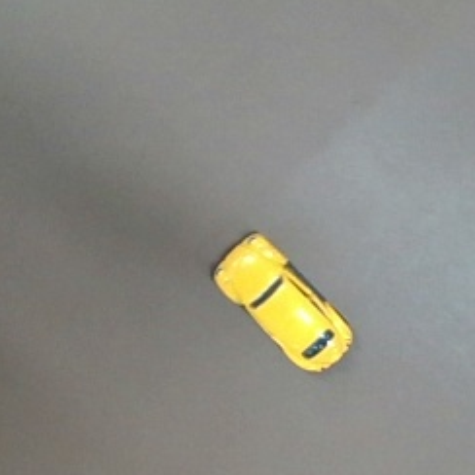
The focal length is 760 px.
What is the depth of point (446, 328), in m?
0.537
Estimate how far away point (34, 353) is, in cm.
55.2
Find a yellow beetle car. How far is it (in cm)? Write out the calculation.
Pixel: (257, 277)
Edges: (230, 249), (338, 359)
Span in pixels = √((338 - 230)² + (359 - 249)²) = 154 px
Real span ≈ 10.5 cm
Depth = focal length × real span / span in pixels = 760 × 10.5 / 154 = 51.8 cm
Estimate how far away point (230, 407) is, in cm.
55.1
